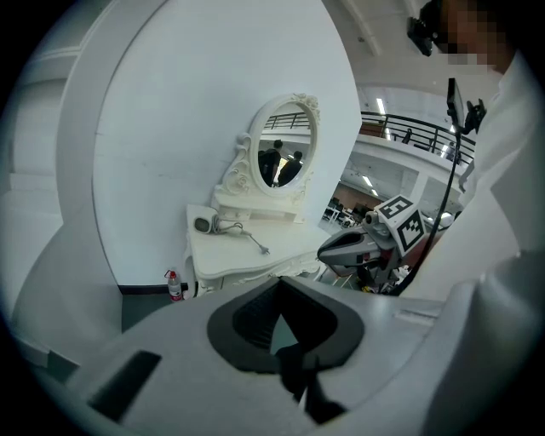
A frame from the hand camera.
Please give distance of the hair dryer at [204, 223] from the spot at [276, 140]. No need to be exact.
Approximately 65 cm
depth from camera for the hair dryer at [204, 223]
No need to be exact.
Approximately 44 cm
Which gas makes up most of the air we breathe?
Nitrogen
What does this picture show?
It shows a wide-angle gripper-camera view of a white vanity table with an oval mirror, with a second gripper and a person on the right.
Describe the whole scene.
A fisheye view shows a cream-white dressing table with an ornate oval mirror against a plain white wall, with a hair dryer and its cord on the tabletop. A small red fire extinguisher stands on the floor to the left, and a gripper with black-and-white square markers is on the right next to a person in white. Behind them is a large indoor space with a railed upper level and ceiling lights.
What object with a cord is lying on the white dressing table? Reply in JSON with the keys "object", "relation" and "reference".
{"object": "hair dryer", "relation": "on", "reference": "white dressing table"}
